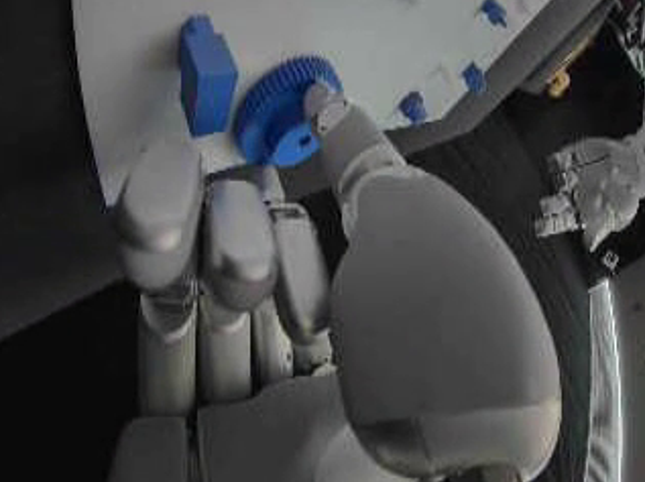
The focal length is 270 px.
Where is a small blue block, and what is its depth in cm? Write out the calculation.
Location: (204, 70)
Edge pixels: (202, 18), (214, 133)
Apparent span = √((214 − 202)² + (133 − 18)²) = 116 px
Real span ≈ 3.1 cm
Depth = focal length × real span ÷ apparent span = 270 × 3.1 ÷ 116 = 7.2 cm
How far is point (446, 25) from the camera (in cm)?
16.5
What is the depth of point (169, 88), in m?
0.089
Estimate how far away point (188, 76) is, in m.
0.072
